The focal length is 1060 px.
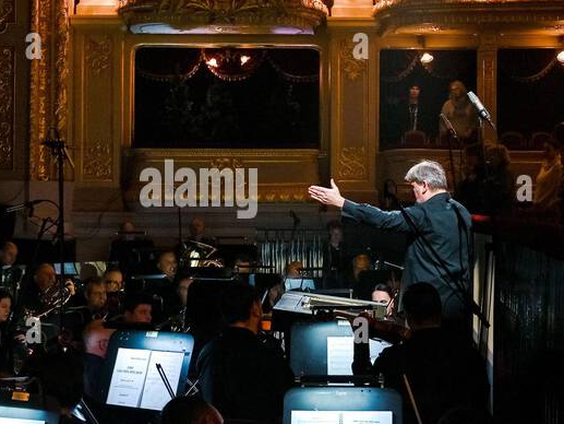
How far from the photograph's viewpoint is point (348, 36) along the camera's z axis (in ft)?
65.2

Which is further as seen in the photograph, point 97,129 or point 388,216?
point 97,129

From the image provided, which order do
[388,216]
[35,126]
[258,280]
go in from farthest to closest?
[35,126] > [258,280] > [388,216]

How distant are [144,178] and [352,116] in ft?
13.1

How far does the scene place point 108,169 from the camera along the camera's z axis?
63.4ft

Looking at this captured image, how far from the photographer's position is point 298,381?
18.1 ft

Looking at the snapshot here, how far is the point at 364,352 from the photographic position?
7015mm

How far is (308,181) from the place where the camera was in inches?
775

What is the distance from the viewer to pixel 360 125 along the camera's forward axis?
1968 centimetres

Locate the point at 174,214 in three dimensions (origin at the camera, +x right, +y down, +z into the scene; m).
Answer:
(-1.94, 0.05, 18.97)

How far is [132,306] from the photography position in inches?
352

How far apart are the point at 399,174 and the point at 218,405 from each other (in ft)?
43.6

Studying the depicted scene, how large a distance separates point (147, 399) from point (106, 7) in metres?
14.2

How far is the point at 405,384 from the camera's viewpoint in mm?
5490

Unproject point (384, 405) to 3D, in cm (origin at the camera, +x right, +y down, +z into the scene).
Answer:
(47, 89, 491)

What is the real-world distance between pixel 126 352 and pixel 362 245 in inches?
412

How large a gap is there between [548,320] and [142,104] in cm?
1525

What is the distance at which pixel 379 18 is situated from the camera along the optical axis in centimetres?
1949

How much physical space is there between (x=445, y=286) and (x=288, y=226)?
37.4 feet

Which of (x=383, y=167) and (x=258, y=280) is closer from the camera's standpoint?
(x=258, y=280)

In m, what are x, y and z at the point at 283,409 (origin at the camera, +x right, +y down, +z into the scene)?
(0.00, 0.92, 4.97)

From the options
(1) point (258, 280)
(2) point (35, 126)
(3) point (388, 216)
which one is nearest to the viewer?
(3) point (388, 216)
